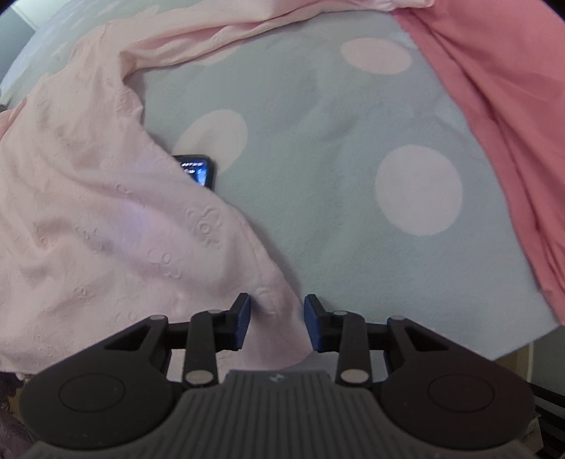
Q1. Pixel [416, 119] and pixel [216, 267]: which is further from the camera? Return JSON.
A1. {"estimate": "pixel [416, 119]"}

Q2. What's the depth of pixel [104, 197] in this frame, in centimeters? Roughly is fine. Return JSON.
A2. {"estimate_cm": 17}

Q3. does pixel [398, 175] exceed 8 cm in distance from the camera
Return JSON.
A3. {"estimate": true}

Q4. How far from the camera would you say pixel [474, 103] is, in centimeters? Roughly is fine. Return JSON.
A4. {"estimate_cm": 17}

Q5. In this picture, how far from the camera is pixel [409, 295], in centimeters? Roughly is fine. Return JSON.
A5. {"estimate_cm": 16}

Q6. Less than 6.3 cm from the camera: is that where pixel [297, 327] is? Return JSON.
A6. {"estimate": false}

